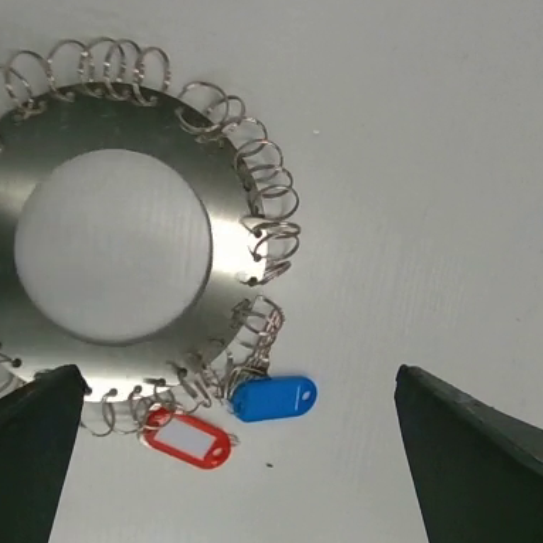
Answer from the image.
Would it be false to say the blue tag at x=270, y=397 is to the left of the red tag at x=187, y=437 from the camera's view?
Yes
If I want a cropped picture showing the red tag at x=187, y=437 without the blue tag at x=270, y=397, should I cut from the left or right side?
Right
